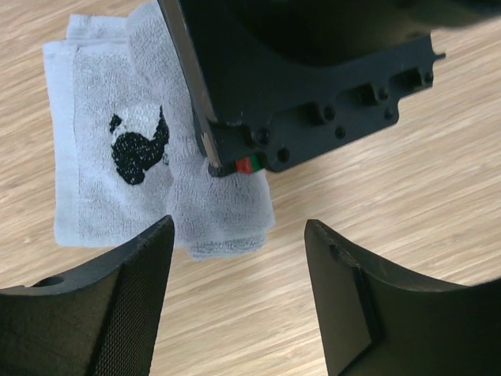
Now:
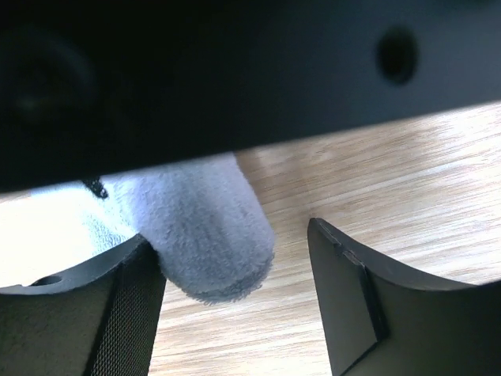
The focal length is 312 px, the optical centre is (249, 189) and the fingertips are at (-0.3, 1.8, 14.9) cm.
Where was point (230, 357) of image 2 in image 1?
[206, 335]
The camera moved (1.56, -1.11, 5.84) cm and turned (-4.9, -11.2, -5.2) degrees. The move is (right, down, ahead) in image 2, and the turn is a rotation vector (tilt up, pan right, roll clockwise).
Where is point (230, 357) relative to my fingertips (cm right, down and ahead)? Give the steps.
Match in image 1: (206, 335)
Lens distortion: small
Corrected for the turn = (206, 335) rotated by (4.9, 11.2, 5.2) degrees = (256, 301)
Disparity in y = 301 - 357 = -56 px
Pixels from centre = 301 - 189 = 112 px
Depth = (focal length × move down - pixels from centre × move ahead) / disparity = (312 × (-1.11) - 112 × 5.84) / (-56) = (-346.32 - 654.08) / (-56) = -1000.4 / (-56) = 17.9 cm
Right of the camera = (x - centre x) × depth / focal length = (230 - 249) × 17.9 / 312 = -1.1 cm
Down from the camera = (y - centre y) × depth / focal length = (357 - 189) × 17.9 / 312 = 9.6 cm
Offset = (right, down, depth) - fingertips = (-1.1, 9.6, 17.9) - (-0.3, 1.8, 14.9) = (-0.8, 7.8, 3.0) cm
Between the fingers? no
